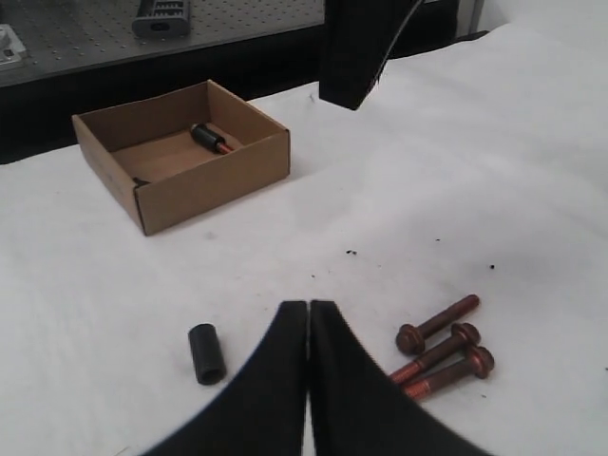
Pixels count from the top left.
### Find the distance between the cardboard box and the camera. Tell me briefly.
I'd estimate 39.7cm.

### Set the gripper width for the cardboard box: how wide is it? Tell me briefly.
That'd be about 16.2cm.

